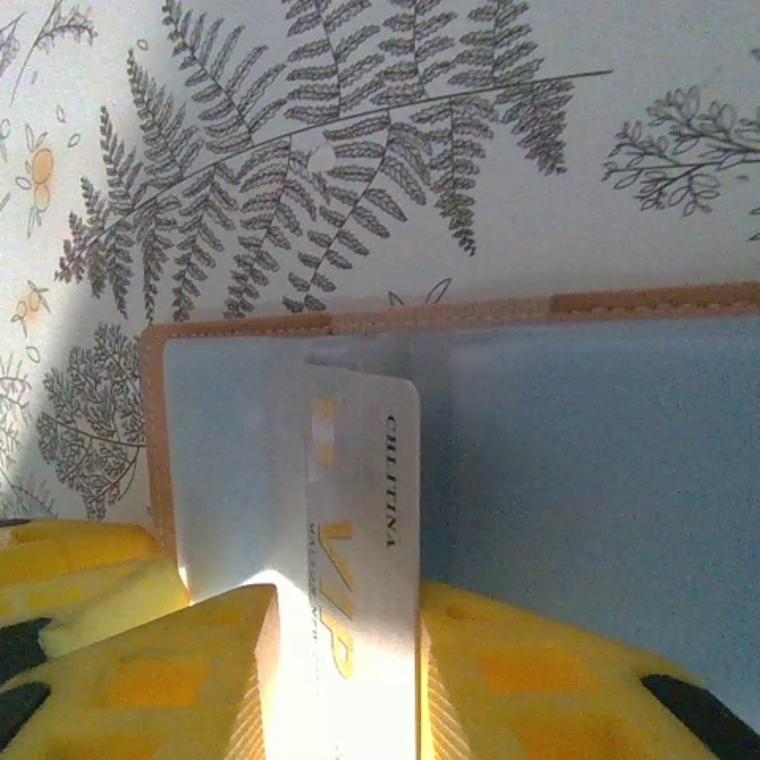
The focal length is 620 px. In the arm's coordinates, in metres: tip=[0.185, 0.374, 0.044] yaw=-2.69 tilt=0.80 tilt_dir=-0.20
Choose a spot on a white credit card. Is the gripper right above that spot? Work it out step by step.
White credit card: at (349, 426)
Going straight down, the gripper lands at: (370, 601)
Error right in the picture ~ -0.004 m
Error up in the picture ~ 0.029 m
Picture right, in the arm's axes = (cos(yaw), sin(yaw)) = (cos(-2.69), sin(-2.69)) = (-0.900, -0.436)
Picture up, in the arm's axes = (-sin(yaw), cos(yaw)) = (0.436, -0.900)
Move = error right * picture right + error up * picture up = -0.004 * (-0.900, -0.436) + 0.029 * (0.436, -0.900) = (0.016, -0.024) m
Target = tip + move = (0.185, 0.374) + (0.016, -0.024) = (0.201, 0.350) m
Length of the move = sqrt(0.016**2 + (-0.024)**2) = 0.029 m
Lined up (within 0.02 m)? 0.029 >= 0.02, so no
